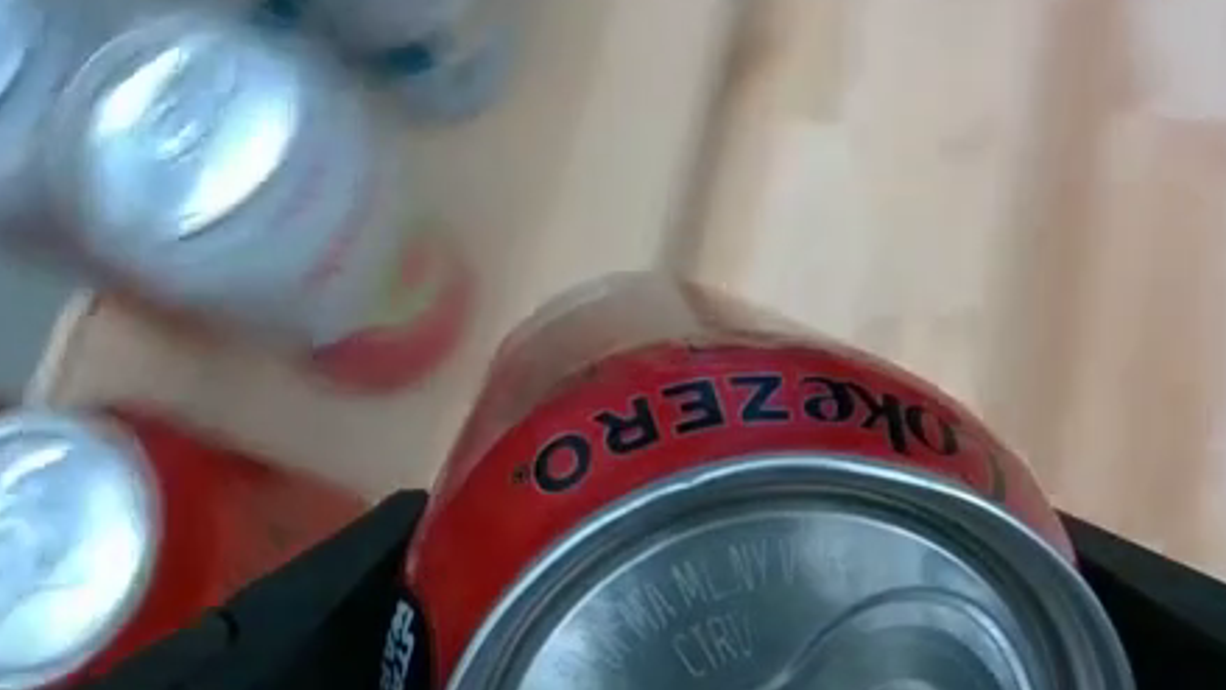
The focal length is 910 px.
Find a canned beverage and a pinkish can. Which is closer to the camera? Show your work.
Canned beverage: pixel (752, 646), depth ≈ 6.8 cm
Pinkish can: pixel (224, 157), depth ≈ 18.4 cm
Comparison: 6.8 < 18.4
Answer: canned beverage
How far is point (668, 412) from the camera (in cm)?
7.4
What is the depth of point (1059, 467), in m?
0.319
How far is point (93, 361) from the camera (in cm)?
32.8
